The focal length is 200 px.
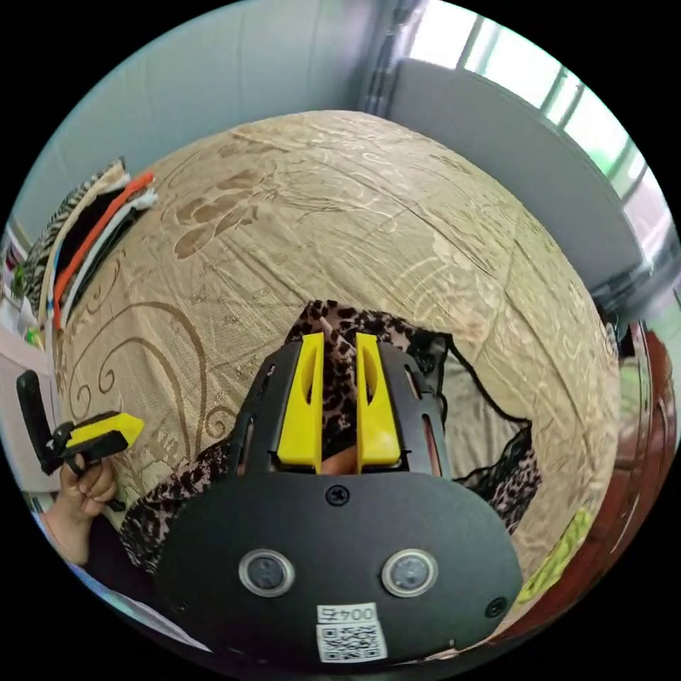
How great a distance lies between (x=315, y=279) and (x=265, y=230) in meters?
0.150

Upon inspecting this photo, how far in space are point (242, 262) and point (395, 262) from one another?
0.869 ft

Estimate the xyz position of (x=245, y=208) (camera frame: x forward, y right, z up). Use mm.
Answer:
(325, -203, 285)

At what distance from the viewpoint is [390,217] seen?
365mm

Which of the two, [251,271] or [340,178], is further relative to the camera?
[340,178]

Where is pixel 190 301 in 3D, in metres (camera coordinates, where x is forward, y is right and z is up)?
(0.257, -0.245, 0.071)

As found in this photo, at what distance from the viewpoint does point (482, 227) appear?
436 millimetres

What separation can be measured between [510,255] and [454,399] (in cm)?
49.7

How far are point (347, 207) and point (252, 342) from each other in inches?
13.06

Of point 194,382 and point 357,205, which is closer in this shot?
point 194,382

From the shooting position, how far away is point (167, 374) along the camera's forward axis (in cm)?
22.0

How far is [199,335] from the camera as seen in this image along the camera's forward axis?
9.64 inches

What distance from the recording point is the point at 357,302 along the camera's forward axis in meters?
0.293

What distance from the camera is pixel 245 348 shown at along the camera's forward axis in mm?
250

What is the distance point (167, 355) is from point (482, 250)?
686 mm

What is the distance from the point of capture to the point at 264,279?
284 millimetres

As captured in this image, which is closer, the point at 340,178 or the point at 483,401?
the point at 483,401

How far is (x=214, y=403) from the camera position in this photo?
8.79 inches

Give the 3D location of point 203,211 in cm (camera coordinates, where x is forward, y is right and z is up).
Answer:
(31.5, -31.4, 30.2)

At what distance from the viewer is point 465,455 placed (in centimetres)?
25.3

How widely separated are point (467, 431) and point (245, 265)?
17.72 inches
